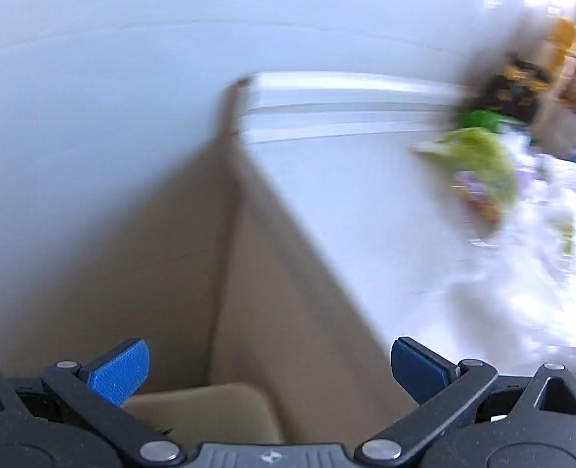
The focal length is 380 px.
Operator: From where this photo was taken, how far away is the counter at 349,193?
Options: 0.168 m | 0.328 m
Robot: 0.328 m
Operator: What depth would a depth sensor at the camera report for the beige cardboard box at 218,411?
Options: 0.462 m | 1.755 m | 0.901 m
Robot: 0.462 m
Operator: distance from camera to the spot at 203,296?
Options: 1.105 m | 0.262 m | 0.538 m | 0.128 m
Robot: 0.538 m
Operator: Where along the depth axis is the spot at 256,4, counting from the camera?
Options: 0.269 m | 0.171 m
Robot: 0.269 m
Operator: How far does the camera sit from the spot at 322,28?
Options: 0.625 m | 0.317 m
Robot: 0.317 m
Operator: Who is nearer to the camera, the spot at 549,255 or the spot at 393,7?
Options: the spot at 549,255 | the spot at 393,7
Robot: the spot at 549,255
